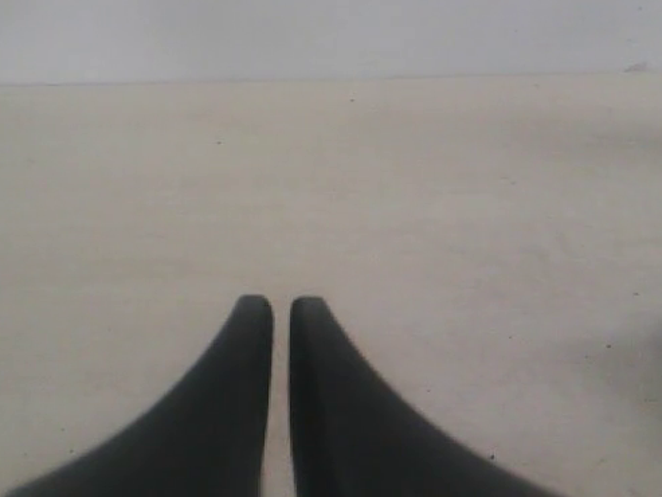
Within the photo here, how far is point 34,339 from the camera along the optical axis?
37.2 cm

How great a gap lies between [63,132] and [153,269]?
21.8 cm

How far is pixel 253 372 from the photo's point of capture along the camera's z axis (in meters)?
0.087

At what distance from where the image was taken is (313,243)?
0.442 m

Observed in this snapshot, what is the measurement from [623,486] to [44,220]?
38.2cm

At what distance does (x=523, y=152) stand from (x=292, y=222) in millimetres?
206

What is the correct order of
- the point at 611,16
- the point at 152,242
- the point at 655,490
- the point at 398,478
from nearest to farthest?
1. the point at 398,478
2. the point at 655,490
3. the point at 152,242
4. the point at 611,16

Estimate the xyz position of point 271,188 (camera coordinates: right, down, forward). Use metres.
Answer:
(-0.045, -0.045, 0.495)

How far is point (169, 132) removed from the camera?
0.563 metres

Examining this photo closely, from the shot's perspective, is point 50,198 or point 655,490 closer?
point 655,490

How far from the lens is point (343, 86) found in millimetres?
639

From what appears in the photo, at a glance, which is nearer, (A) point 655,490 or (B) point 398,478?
(B) point 398,478

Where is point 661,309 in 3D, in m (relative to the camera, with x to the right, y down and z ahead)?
(0.190, 0.034, 0.402)

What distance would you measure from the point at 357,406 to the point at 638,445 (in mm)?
294

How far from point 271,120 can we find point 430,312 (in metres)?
0.265

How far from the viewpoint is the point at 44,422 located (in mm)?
329

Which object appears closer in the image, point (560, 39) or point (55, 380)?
point (55, 380)

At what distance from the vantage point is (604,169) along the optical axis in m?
0.522

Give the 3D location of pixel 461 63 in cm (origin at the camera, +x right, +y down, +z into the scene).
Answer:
(12.7, -18.0, 64.3)

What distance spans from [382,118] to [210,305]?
0.270 metres

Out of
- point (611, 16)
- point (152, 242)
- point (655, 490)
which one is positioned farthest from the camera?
point (611, 16)

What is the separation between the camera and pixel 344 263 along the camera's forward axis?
0.427m

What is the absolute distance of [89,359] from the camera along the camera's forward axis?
361 mm
